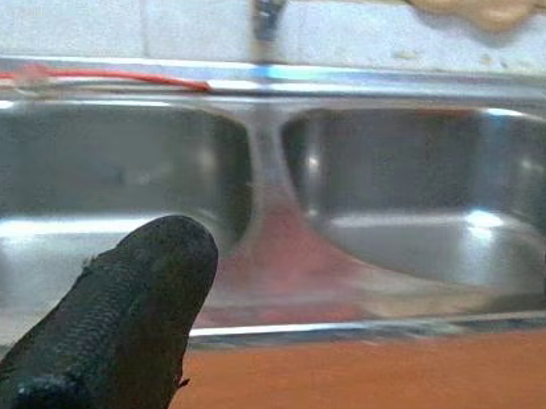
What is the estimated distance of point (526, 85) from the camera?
2.211 feet

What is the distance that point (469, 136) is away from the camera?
0.614 meters

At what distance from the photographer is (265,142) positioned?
48.2 cm

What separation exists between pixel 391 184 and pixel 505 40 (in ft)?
0.834

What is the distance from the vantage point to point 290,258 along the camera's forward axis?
0.945 feet

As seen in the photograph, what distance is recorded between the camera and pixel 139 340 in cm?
7.2

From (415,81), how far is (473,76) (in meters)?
0.085

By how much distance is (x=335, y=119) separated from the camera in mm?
598

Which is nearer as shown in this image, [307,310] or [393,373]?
[393,373]

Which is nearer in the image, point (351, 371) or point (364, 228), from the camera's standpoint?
point (351, 371)

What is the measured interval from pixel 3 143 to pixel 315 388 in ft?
1.694

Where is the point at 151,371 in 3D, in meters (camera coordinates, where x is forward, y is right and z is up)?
(0.076, -0.017, -0.023)

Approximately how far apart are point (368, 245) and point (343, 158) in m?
0.105

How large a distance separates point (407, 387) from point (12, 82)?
0.572m

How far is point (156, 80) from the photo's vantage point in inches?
25.18

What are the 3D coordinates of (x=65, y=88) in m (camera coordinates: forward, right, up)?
(0.623, -0.229, 0.130)

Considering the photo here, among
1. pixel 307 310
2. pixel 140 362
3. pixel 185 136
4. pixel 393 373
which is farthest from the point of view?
pixel 185 136

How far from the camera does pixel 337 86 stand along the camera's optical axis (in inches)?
25.75

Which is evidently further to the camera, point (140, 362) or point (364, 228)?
point (364, 228)

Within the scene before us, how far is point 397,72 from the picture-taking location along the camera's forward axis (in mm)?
675

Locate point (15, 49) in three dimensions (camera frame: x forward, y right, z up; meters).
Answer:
(0.665, -0.302, 0.182)

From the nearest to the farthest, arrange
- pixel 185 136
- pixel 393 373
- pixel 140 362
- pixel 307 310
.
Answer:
pixel 140 362, pixel 393 373, pixel 307 310, pixel 185 136

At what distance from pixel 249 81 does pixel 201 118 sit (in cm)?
9.7
